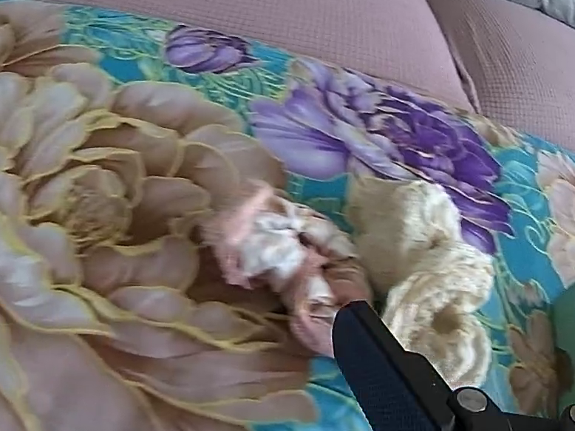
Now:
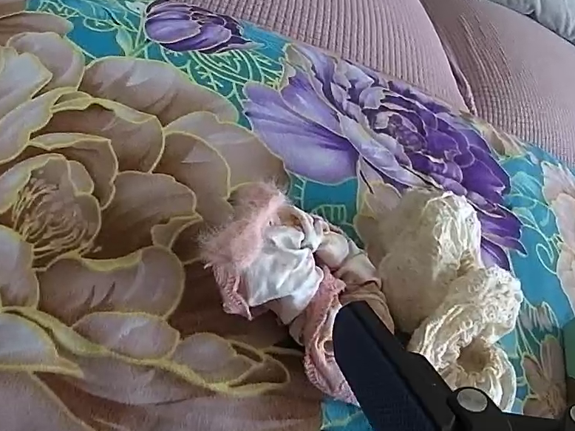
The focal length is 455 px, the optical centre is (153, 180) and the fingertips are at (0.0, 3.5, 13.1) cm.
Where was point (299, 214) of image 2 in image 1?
[283, 203]
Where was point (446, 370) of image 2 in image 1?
[419, 335]
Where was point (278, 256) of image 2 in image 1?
[265, 236]
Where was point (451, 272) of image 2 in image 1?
[422, 248]
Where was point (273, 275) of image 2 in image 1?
[261, 251]
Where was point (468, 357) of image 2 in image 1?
[440, 321]
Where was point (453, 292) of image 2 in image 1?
[418, 263]
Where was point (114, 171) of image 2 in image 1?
[141, 177]
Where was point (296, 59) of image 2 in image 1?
[299, 73]
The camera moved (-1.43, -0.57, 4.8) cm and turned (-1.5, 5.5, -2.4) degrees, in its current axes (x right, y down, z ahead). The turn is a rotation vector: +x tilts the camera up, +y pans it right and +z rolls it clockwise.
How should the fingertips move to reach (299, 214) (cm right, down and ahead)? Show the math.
Same point in image 1: (283, 203)
Lens distortion: small
Without the rotation = (283, 203) rotated by (1.5, -5.5, 2.4) degrees = (236, 195)
Parallax in x = 236 − 299 = -63 px
Pixels from centre = 236 − 153 = 83 px
Depth = (focal length × move right − pixels from centre × move ahead) / parallax = (455 × (-1.43) − 83 × 4.8) / (-63) = (-650.65 − 398.4) / (-63) = -1049.05 / (-63) = 16.7 cm
Right of the camera ≈ 5.6 cm
Down from the camera ≈ 1.3 cm
From the fingertips = (right, down, depth) − fingertips = (5.6, 1.3, 16.7) − (0.0, 3.5, 13.1) = (5.6, -2.2, 3.6) cm
Is that point where the fingertips would close? no
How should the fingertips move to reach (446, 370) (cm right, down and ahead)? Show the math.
Same point in image 1: (419, 335)
Lens distortion: too large to triangulate
Estimated depth ≈ 14.4 cm
Right of the camera ≈ 11.8 cm
Down from the camera ≈ 7.7 cm
From the fingertips = (right, down, depth) − fingertips = (11.8, 7.7, 14.4) − (0.0, 3.5, 13.1) = (11.8, 4.2, 1.3) cm
Is that point where the fingertips would close? no
